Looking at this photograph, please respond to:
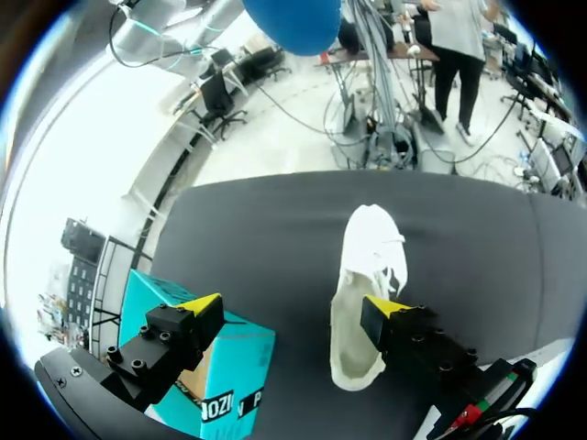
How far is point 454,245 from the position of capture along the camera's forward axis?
25.6 centimetres

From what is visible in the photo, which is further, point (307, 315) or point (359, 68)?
point (359, 68)

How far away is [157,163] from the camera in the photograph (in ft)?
7.945

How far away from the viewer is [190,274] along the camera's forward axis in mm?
490

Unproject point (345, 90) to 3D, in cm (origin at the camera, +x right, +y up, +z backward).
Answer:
(36.8, 96.1, -110.3)

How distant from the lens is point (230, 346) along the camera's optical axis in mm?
213

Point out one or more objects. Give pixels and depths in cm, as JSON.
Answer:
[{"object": "shoebox", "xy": [234, 358], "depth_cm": 21.7}, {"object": "shoe", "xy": [362, 258], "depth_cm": 22.6}]

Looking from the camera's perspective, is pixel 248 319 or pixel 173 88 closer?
pixel 248 319

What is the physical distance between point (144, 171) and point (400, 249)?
3.261 m

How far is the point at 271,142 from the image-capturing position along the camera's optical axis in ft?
6.396

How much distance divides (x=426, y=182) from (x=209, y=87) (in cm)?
251.3

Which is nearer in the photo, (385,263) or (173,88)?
(385,263)

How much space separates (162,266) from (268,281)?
463 millimetres

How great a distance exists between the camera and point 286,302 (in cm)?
34.8

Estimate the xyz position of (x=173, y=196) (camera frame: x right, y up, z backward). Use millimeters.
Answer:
(-1762, 418, -2439)

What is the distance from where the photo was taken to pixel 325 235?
0.376m

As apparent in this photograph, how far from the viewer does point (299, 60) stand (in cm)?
326.3

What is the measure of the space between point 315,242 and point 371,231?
134 millimetres
